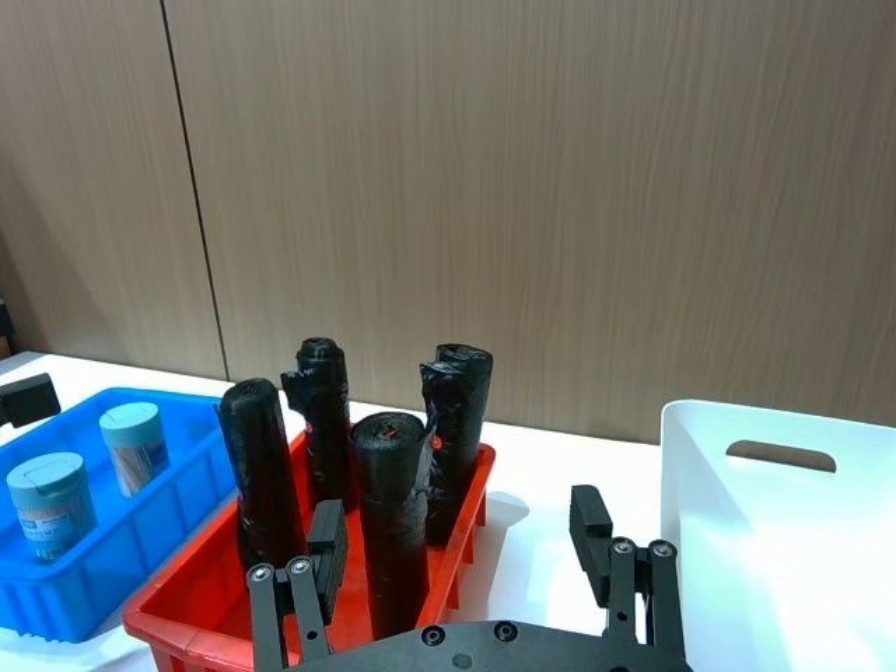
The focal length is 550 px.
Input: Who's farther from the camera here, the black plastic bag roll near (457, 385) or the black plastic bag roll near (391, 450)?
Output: black plastic bag roll near (457, 385)
